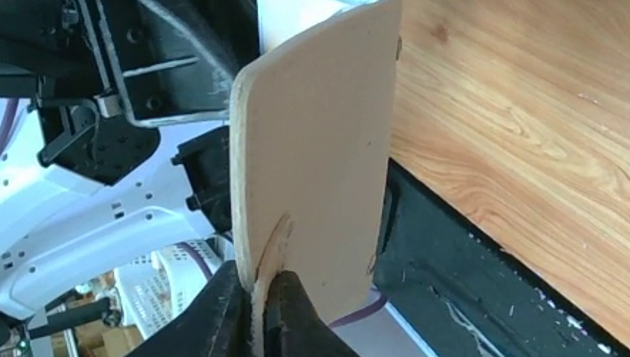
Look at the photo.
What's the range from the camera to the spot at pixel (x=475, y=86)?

423 millimeters

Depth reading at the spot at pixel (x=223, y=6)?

258 millimeters

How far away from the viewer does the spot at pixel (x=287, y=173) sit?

145 millimeters

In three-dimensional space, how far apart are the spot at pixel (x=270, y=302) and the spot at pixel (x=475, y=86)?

337 millimeters

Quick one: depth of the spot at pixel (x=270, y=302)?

119 millimeters

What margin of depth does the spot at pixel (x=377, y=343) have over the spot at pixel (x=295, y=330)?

483 millimeters

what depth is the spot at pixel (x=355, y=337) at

619 millimeters

